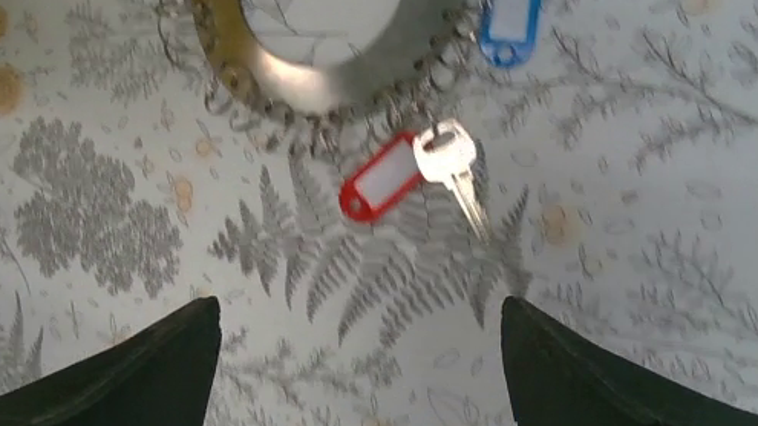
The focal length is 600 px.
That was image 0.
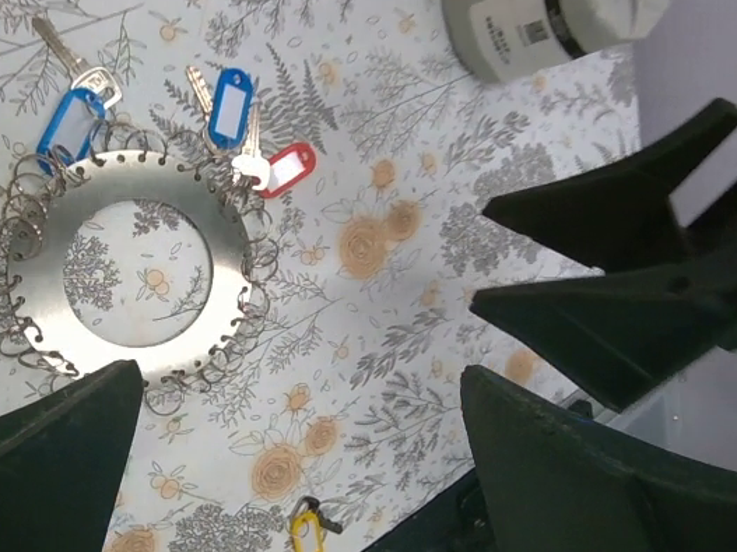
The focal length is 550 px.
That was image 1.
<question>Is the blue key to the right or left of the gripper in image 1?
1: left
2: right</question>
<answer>1</answer>
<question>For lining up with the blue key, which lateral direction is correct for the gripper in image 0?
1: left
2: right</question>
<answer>2</answer>
